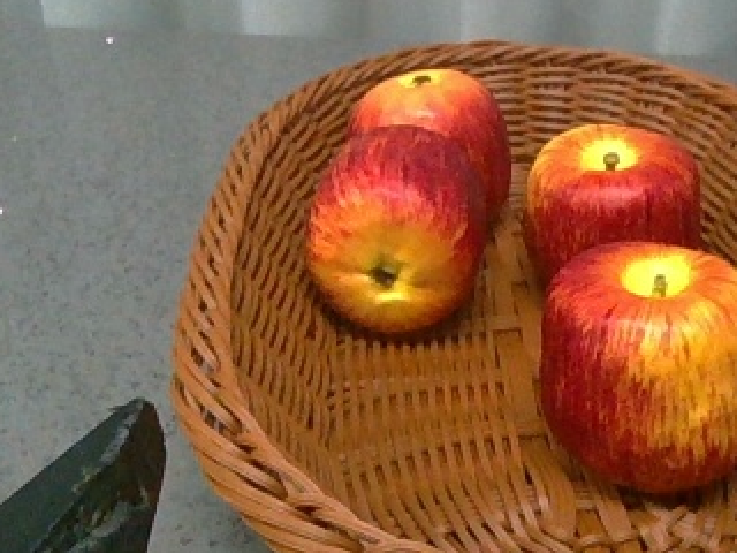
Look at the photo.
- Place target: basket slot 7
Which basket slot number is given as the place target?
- The place target is basket slot 7.
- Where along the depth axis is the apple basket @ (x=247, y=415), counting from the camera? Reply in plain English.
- Roughly 226 mm from the viewpoint.
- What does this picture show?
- It shows a brown wicker basket holding four red and yellow apples on a speckled gray surface.
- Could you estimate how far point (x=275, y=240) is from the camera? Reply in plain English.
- Close to 341 mm.
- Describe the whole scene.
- A woven brown basket sits on a gray speckled surface, with four red and yellow apples inside it. Two apples are toward the left of the basket and two are toward the right. A dark, worn gripper finger is visible at the lower left, and a pale strip runs along the top edge.
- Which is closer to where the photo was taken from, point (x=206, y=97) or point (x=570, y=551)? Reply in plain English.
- Going with point (x=570, y=551).
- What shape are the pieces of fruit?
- Roughly round
